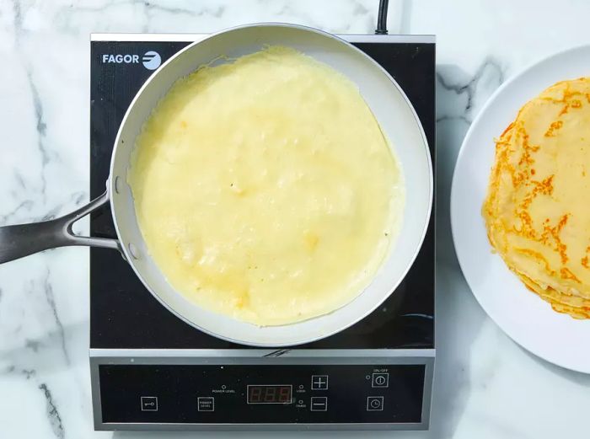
Does the pan rim fit in 0.14 metres of space side to side?
1) No
2) Yes
1)
Along whichever side is longest, how long is the control panel?
1) 0.469 metres
2) 0.284 metres
2)
Find the distance between the control panel and the camera.
1) 1.512 metres
2) 2.721 metres
3) 0.841 metres
3)
